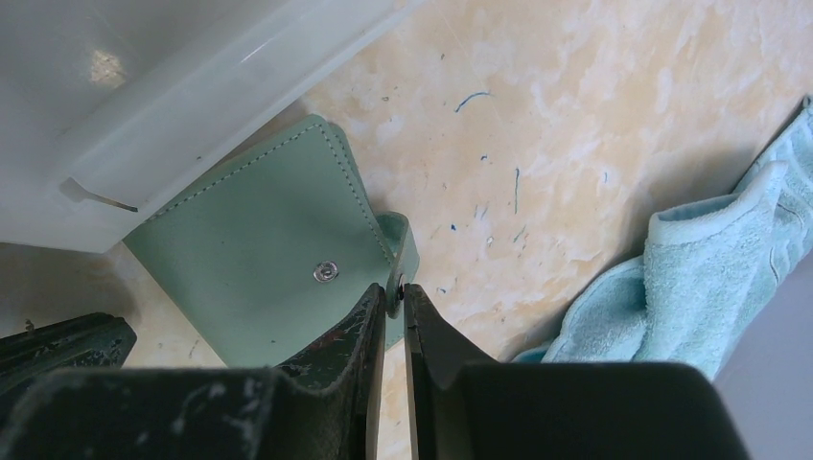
Give the along-axis distance from the fingertip plane to the light blue towel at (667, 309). Answer in a sentence. -> Along the tool axis, the light blue towel sits beyond the tool tip by 2 inches.
What's the left-right separation from the fingertips to the light blue towel? Answer in a sentence. -> The lateral shift required before the jaws line up with the light blue towel is 7 inches right.
